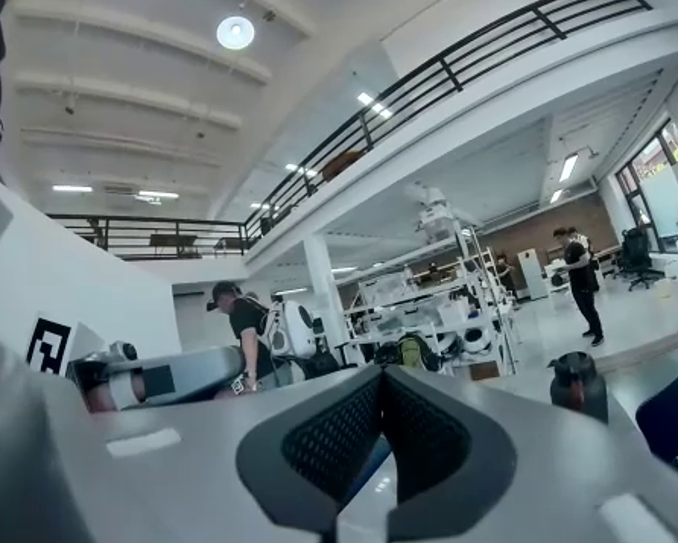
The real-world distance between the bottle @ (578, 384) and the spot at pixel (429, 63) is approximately 3.09 meters.
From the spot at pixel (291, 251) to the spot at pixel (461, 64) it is 3.63 meters.
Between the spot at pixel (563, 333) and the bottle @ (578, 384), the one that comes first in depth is the bottle @ (578, 384).
